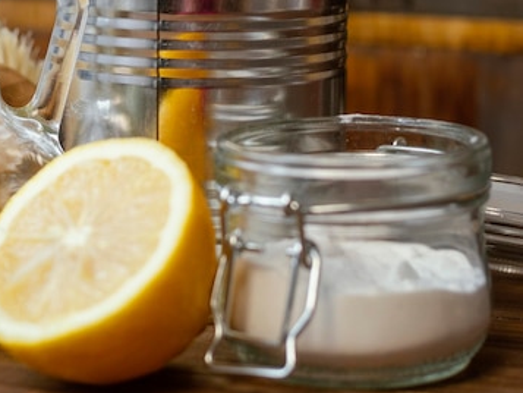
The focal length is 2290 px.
<question>will need to grip the glass jar with clasp lid, how wide is it</question>
<answer>87 millimeters</answer>
<question>depth of the glass jar with clasp lid</question>
<answer>About 678 millimeters.</answer>
